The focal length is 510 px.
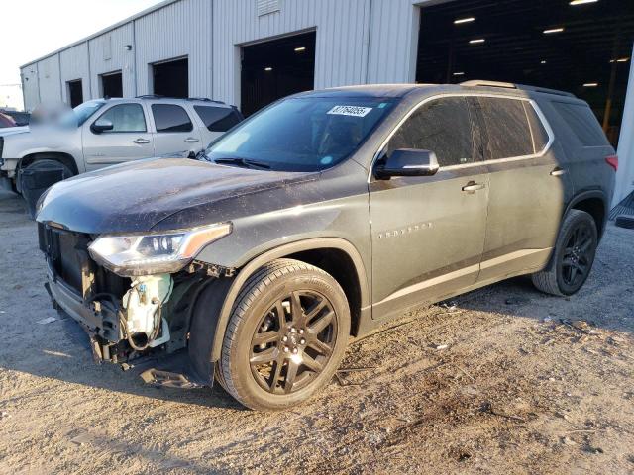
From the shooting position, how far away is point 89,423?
2777mm

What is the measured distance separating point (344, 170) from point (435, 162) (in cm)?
55

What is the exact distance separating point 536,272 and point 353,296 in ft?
7.81

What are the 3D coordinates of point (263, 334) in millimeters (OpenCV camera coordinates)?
(-293, 530, 2766)

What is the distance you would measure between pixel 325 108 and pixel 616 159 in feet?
11.0

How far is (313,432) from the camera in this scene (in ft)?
8.96

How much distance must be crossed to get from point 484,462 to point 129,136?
8.00m

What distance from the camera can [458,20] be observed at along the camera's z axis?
1542 centimetres

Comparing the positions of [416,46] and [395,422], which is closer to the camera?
[395,422]

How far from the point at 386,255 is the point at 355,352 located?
0.89 m

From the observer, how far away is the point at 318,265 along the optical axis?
3.22m

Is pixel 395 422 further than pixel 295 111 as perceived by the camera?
No

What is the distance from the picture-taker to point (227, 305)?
2.57 metres

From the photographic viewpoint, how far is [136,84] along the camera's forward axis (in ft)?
69.7

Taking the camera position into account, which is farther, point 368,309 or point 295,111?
point 295,111

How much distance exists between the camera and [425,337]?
3.98 meters

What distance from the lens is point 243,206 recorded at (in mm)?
2635

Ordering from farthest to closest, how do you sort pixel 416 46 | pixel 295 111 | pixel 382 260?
pixel 416 46, pixel 295 111, pixel 382 260

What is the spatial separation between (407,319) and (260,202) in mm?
2170

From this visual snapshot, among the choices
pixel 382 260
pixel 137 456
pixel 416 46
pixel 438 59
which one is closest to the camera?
pixel 137 456

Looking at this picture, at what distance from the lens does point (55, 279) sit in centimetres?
307

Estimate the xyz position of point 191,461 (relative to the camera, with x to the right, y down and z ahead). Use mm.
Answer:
(-608, 1089, 2473)

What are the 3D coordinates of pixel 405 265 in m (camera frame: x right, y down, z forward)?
(0.58, 0.18, 3.32)
